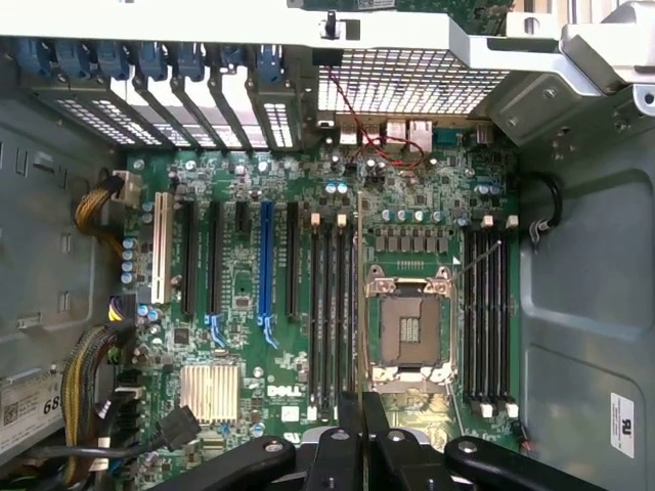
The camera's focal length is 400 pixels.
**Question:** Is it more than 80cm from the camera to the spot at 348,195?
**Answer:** no

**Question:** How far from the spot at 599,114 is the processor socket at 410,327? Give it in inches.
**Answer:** 7.6in

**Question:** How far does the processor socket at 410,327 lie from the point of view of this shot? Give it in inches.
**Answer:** 12.8in

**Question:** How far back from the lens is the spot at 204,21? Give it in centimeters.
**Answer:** 17.8cm

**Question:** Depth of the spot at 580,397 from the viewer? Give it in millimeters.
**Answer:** 255mm

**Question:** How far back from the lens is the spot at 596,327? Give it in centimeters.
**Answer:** 24.4cm

